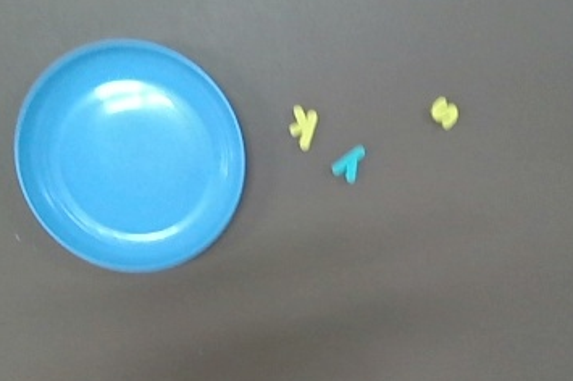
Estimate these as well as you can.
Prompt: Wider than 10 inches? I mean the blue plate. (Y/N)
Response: N

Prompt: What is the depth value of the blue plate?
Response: 21.9 inches

